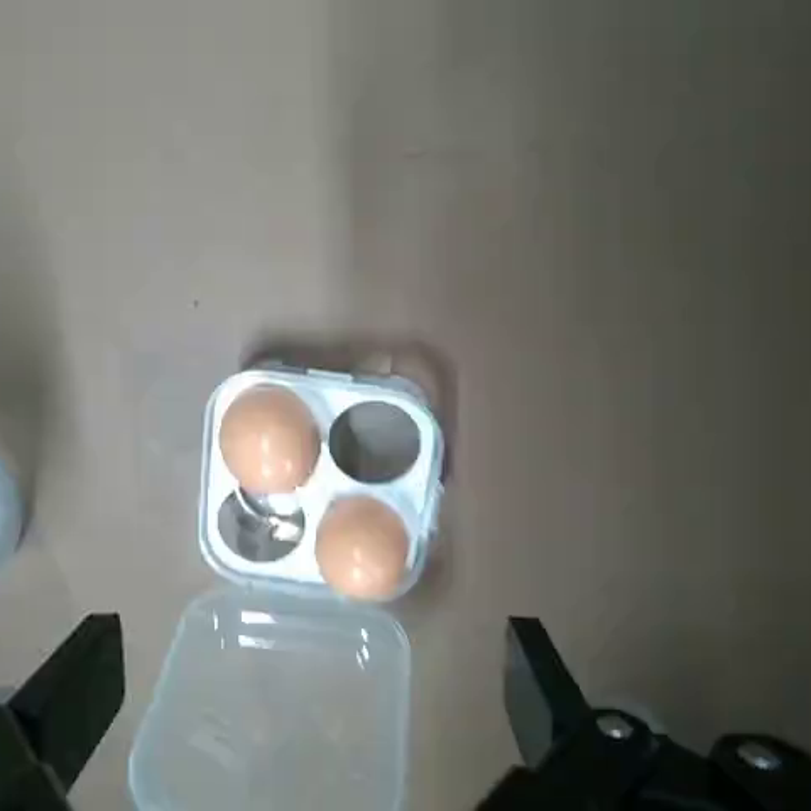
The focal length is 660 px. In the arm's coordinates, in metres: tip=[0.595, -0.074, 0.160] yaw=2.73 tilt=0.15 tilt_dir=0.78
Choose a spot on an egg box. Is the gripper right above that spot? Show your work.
Egg box: pixel (381, 438)
Spot straight below the gripper: (359, 435)
Gap right in the image: about 0.011 m
Gap up in the image: about -0.002 m
Image right, in the arm's axes = (cos(yaw), sin(yaw)) = (cos(2.73), sin(2.73)) = (-0.916, 0.400)
Image up, in the arm's axes = (-sin(yaw), cos(yaw)) = (-0.400, -0.916)
Move = gap right * image right + gap up * image up = 0.011 * (-0.916, 0.400) + (-0.002) * (-0.400, -0.916) = (-0.009, 0.006) m
New position = tip + move = (0.595, -0.074) + (-0.009, 0.006) = (0.586, -0.068) m
Length of the move = sqrt((-0.009)^2 + 0.006^2) = 0.011 m
Lined up (within 0.02 m)? 0.011 < 0.02, so yes
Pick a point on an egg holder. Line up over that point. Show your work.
Egg holder: pixel (411, 494)
Spot straight below the gripper: (359, 435)
Gap right in the image: about 0.024 m
Gap up in the image: about -0.023 m
Image right, in the arm's axes = (cos(yaw), sin(yaw)) = (cos(2.73), sin(2.73)) = (-0.916, 0.400)
Image up, in the arm's axes = (-sin(yaw), cos(yaw)) = (-0.400, -0.916)
Move = gap right * image right + gap up * image up = 0.024 * (-0.916, 0.400) + (-0.023) * (-0.400, -0.916) = (-0.013, 0.031) m
New position = tip + move = (0.595, -0.074) + (-0.013, 0.031) = (0.582, -0.043) m
Length of the move = sqrt((-0.013)^2 + 0.031^2) = 0.034 m
Lined up to begin with (within 0.02 m)? 0.034 >= 0.02, so no
